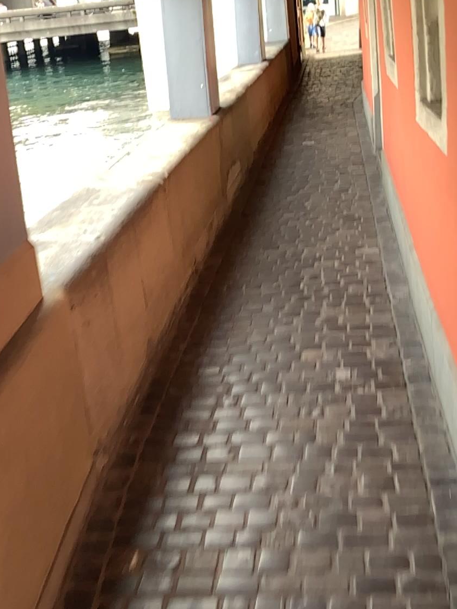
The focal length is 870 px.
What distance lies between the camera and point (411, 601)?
2.18 metres

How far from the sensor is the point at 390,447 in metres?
2.87

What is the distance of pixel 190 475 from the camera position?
2.81 m

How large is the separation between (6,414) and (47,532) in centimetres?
43

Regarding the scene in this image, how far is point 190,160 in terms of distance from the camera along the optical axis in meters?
4.66

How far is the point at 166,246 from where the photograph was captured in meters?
4.01

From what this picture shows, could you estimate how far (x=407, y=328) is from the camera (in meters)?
3.39

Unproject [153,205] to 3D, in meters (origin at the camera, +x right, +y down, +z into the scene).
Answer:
(-0.33, -0.44, 3.86)

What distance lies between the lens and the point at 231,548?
244cm

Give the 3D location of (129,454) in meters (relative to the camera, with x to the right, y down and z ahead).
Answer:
(-0.34, 0.51, 2.97)

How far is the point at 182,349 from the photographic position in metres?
3.79

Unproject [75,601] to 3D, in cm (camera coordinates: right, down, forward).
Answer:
(-39, 77, 228)

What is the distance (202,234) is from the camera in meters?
4.76
